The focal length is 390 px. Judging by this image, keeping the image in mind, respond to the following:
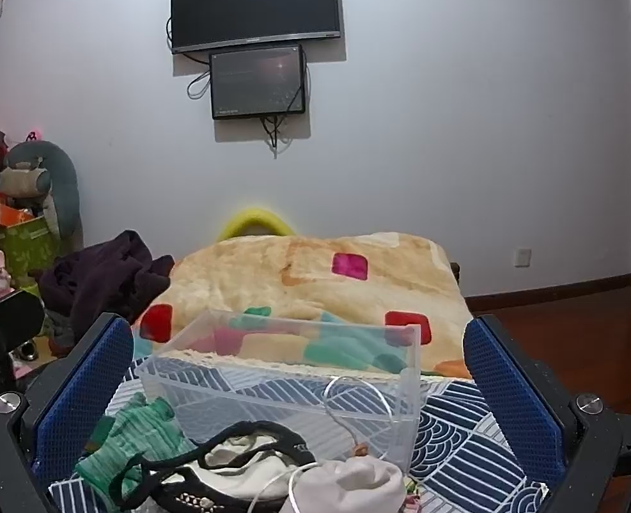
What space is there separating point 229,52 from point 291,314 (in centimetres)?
118.6

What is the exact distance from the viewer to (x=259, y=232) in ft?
5.570

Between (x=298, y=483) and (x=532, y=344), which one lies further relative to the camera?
(x=532, y=344)

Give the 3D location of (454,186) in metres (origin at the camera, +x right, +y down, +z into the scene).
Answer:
(0.612, -0.294, 1.640)

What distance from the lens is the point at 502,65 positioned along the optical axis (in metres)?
1.459

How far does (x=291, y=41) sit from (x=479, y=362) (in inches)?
62.46

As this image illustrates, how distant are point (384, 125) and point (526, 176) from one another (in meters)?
0.716

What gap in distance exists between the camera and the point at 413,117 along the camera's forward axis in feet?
5.085

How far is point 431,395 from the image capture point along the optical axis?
398 mm

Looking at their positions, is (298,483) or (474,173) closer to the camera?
(298,483)

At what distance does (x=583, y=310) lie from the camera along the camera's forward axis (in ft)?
5.448

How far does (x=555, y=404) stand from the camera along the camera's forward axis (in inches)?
2.93

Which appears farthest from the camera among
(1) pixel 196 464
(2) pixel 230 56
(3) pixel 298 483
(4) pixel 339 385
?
(2) pixel 230 56

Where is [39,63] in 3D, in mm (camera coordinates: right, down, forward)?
(-1404, -944, 1470)

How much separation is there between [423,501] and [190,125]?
164.1cm

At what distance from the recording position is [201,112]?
61.52 inches

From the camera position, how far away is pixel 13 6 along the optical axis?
136.1 centimetres
